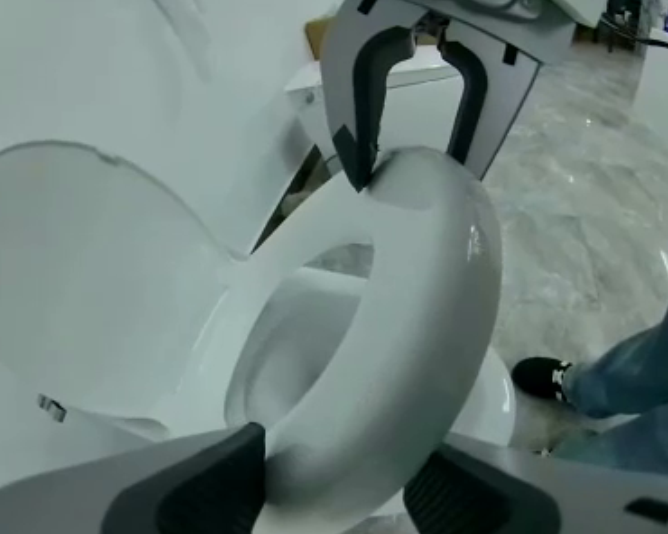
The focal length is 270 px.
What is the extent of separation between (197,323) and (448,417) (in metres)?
0.449

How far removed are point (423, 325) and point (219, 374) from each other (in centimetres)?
39.1

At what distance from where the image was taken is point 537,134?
1.144 meters

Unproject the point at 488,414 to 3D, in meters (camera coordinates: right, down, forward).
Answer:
(0.186, 0.171, 0.268)

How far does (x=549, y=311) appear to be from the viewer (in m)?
0.655

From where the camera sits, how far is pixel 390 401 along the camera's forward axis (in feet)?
0.218

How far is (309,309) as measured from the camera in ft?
1.483

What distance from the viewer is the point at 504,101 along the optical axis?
0.113 m

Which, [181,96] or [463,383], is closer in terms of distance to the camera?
[463,383]

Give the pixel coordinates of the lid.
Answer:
[71, 267]

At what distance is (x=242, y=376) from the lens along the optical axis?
393 mm

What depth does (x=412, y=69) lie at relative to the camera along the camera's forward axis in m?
0.782

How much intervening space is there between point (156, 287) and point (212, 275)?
0.101 metres

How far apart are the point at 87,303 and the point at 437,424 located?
43.1 cm

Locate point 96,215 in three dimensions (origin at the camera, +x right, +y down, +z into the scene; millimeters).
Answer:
(-331, -82, 311)

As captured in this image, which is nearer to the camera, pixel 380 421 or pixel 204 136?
pixel 380 421

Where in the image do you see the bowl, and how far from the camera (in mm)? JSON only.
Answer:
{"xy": [293, 359], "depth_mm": 515}

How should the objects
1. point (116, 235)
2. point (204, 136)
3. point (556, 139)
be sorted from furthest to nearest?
point (556, 139) > point (204, 136) > point (116, 235)

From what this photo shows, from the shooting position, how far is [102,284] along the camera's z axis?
0.312 m

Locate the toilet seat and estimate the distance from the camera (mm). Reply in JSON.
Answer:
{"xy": [417, 296], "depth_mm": 82}
